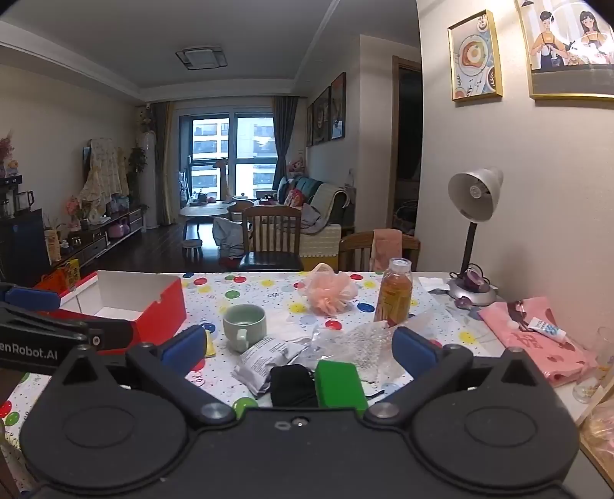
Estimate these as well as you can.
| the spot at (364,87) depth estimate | 7ft |
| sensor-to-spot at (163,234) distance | 14ft |
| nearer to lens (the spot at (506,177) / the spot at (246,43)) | the spot at (506,177) |
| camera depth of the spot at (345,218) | 8ft |
